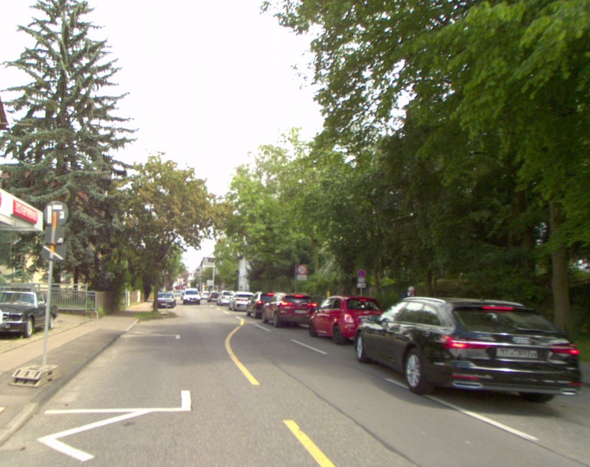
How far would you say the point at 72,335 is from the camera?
12.7 metres

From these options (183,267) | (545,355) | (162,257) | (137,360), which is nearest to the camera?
(545,355)

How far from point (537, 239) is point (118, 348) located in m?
14.3

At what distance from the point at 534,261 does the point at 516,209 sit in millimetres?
2638

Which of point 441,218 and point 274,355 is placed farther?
point 441,218

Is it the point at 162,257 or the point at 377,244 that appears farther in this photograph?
the point at 162,257

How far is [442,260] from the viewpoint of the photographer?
17.7m

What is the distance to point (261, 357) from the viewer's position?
407 inches

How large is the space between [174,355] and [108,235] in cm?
1406

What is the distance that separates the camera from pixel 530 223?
1578 cm

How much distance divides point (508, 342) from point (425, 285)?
20141 millimetres

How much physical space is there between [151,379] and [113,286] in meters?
18.9

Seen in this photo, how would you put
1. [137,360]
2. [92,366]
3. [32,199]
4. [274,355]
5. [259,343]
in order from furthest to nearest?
[32,199] > [259,343] > [274,355] > [137,360] > [92,366]

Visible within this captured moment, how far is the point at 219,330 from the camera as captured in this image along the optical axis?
55.4 feet

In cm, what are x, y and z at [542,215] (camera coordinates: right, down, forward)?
(734, -40, 1595)

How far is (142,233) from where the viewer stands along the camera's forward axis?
74.7 ft

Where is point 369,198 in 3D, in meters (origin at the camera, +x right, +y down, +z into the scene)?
(3.46, -1.71, 24.59)

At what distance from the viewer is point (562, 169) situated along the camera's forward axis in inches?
471

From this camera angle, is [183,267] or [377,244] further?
[183,267]

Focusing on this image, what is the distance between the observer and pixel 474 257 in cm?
1736

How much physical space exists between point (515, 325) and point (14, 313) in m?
10.9

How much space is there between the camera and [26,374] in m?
6.74

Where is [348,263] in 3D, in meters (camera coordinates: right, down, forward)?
(2.99, 2.01, 29.31)
